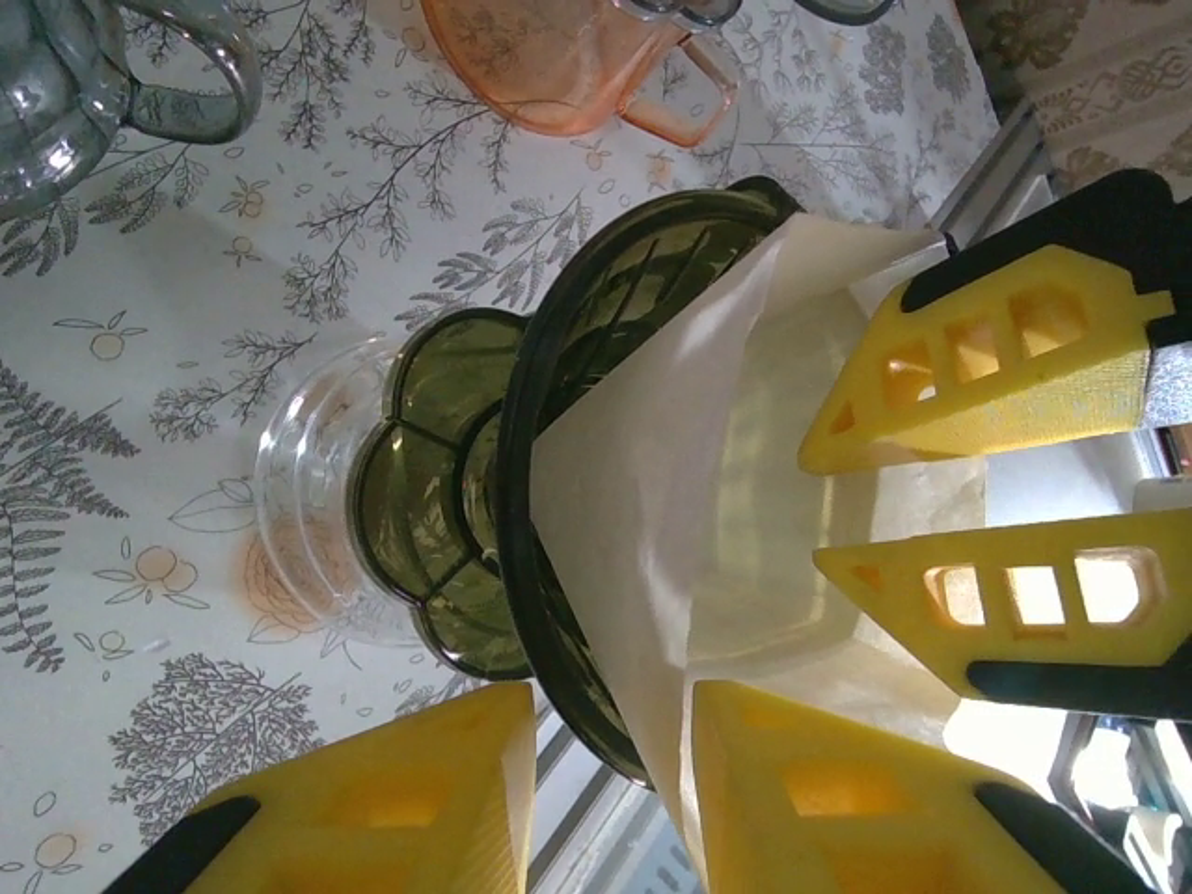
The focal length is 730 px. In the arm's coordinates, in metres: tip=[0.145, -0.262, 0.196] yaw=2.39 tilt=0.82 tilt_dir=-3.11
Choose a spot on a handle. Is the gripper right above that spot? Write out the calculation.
Handle: pixel (168, 112)
Going straight down, the gripper lands at: (616, 713)
Gap right in the image ≈ -0.039 m
Gap up in the image ≈ 0.143 m
Image right, in the arm's axes = (cos(yaw), sin(yaw)) = (cos(2.39), sin(2.39)) = (-0.731, 0.683)
Image up, in the arm's axes = (-sin(yaw), cos(yaw)) = (-0.683, -0.731)
Move = gap right × image right + gap up × image up = -0.039 × (-0.731, 0.683) + 0.143 × (-0.683, -0.731) = (-0.069, -0.131) m
Goal = tip + move = (0.145, -0.262) + (-0.069, -0.131) = (0.076, -0.393) m
Length of the move = √((-0.069)² + (-0.131)²) = 0.148 m
Lined up (within 0.02 m)? 0.148 ≥ 0.02, so no
